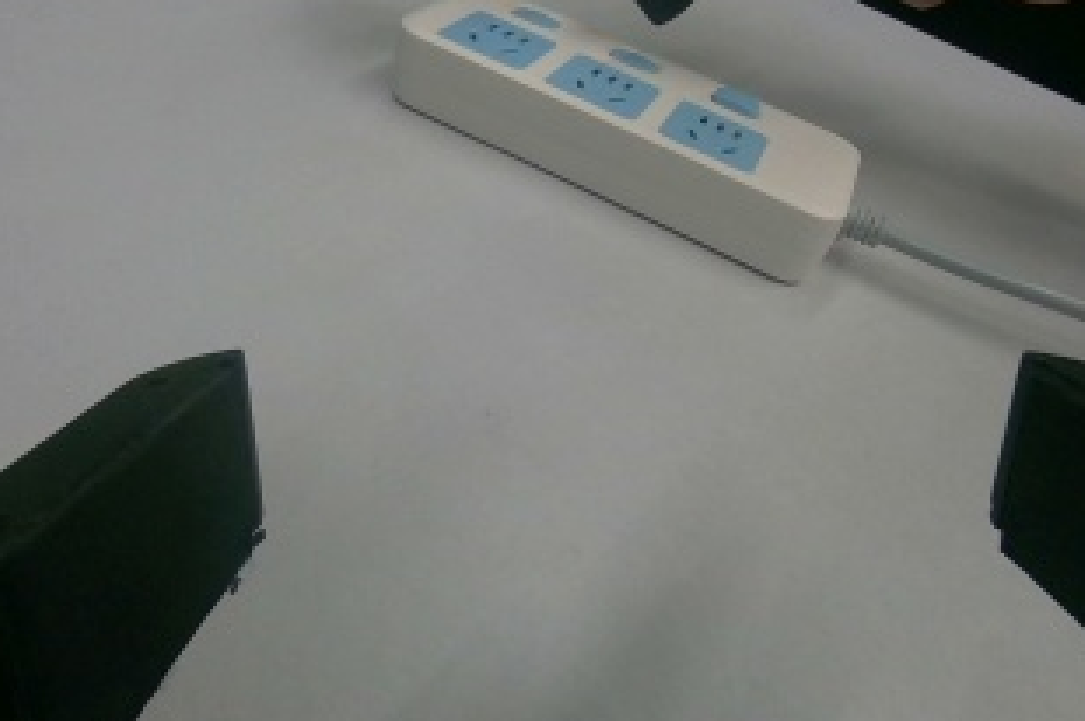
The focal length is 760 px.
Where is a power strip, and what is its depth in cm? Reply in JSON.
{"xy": [666, 141], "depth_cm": 24.7}
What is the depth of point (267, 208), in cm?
21.9
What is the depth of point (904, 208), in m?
0.32
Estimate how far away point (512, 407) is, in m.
0.19
